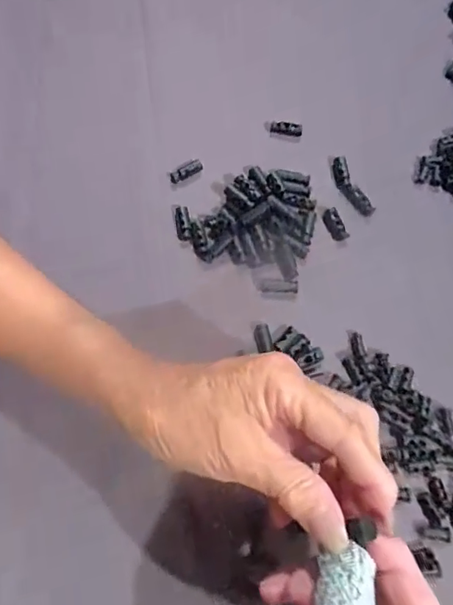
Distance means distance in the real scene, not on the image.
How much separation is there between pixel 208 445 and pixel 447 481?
17.0 centimetres

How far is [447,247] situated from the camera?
644 millimetres

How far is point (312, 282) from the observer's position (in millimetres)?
671

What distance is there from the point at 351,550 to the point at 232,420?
7.0cm

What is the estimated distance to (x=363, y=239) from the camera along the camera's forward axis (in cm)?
64.3

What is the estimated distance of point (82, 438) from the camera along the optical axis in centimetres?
29.2

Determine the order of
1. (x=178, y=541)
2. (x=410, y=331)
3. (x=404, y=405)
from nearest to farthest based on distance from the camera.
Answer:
(x=178, y=541) → (x=404, y=405) → (x=410, y=331)

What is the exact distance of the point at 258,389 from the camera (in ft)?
0.759

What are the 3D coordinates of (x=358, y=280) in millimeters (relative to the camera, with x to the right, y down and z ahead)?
(174, -33, 672)

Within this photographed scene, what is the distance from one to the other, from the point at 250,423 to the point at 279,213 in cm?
16.8

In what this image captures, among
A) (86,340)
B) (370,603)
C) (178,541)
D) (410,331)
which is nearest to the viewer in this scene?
(370,603)

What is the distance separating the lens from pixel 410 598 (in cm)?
21.5

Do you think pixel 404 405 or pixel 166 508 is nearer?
pixel 166 508

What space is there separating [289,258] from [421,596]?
202 millimetres

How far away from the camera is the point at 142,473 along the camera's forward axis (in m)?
0.291

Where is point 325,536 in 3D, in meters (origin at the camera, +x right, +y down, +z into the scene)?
(0.041, 0.098, 0.220)

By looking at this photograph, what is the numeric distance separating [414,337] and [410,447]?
0.405 meters

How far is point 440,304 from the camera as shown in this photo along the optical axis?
2.219 feet

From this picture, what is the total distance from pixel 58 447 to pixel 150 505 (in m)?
0.065

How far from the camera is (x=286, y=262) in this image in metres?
0.346

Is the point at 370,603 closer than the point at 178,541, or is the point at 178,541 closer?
the point at 370,603

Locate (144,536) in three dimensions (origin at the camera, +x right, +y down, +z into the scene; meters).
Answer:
(-0.049, 0.134, 0.287)

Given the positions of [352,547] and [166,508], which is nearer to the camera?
[352,547]
